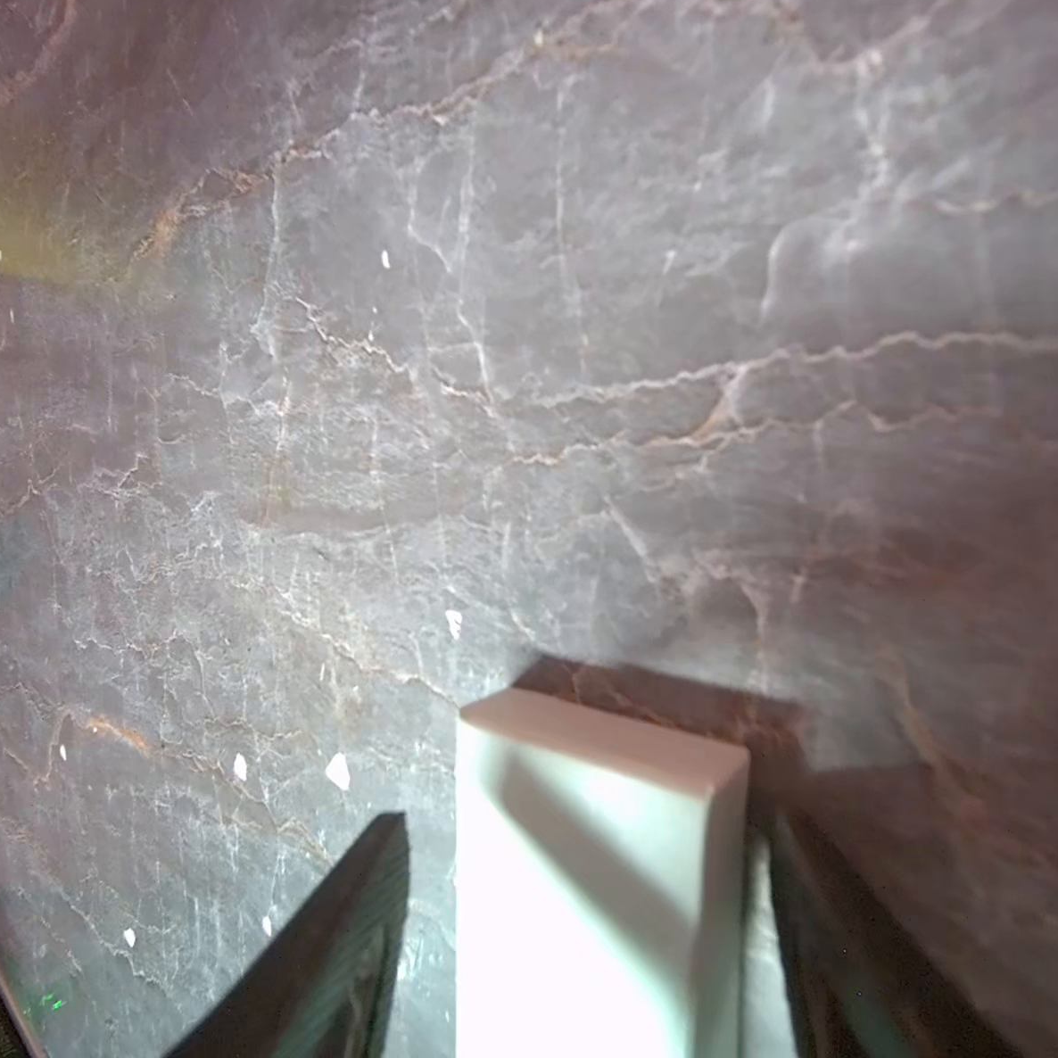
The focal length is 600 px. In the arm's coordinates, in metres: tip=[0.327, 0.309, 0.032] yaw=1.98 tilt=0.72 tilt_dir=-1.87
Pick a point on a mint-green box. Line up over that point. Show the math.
Mint-green box: pixel (587, 924)
Spot straight below the gripper: (582, 853)
Error right in the image ≈ 0.001 m
Error up in the image ≈ -0.011 m
Image right, in the arm's axes = (cos(yaw), sin(yaw)) = (cos(1.98), sin(1.98)) = (-0.398, 0.917)
Image up, in the arm's axes = (-sin(yaw), cos(yaw)) = (-0.917, -0.398)
Move = error right · image right + error up · image up = 0.001 · (-0.398, 0.917) + (-0.011) · (-0.917, -0.398) = (0.010, 0.005) m
Target = tip + move = (0.327, 0.309) + (0.010, 0.005) = (0.337, 0.314) m
Length of the move = √(0.010² + 0.005²) = 0.011 m
Lined up already (within 0.02 m)? 0.011 < 0.02, so yes
